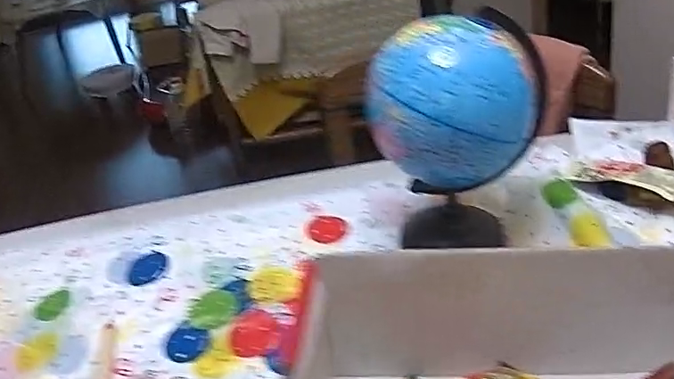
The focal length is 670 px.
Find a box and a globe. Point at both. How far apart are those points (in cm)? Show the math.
Box: pixel (515, 295), depth: about 41.5 cm
Globe: pixel (447, 117), depth: about 46.3 cm
Gap in the image plane: about 13.0 cm
Depth gap = 46.3 - 41.5 = 4.8 cm
Distance = sqrt(gap in the image plane^2 + depth gap^2) = sqrt(13.0^2 + 4.8^2) = 13.9 cm
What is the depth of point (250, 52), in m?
2.00
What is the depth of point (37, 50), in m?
4.19
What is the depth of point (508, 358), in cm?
44.4
